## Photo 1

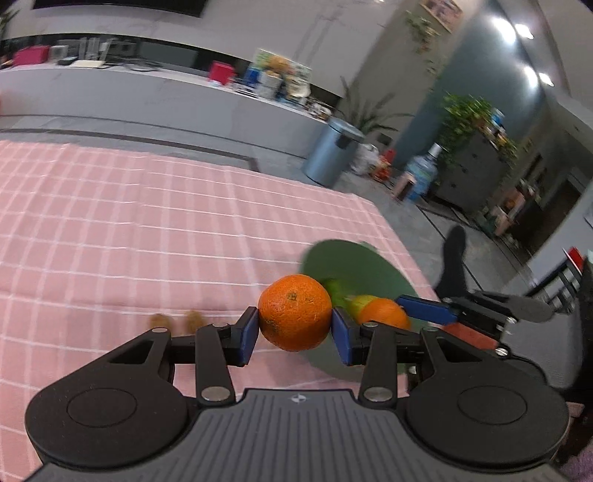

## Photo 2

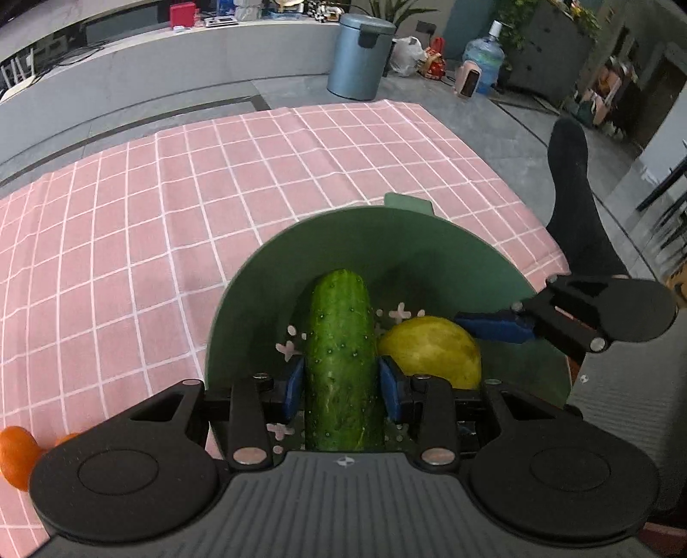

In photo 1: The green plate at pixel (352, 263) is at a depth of 39 centimeters.
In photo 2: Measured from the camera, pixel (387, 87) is 147 centimeters away.
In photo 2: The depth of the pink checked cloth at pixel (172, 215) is 26 centimeters.
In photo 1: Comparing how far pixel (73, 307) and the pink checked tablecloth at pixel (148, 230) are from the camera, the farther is the pink checked tablecloth at pixel (148, 230).
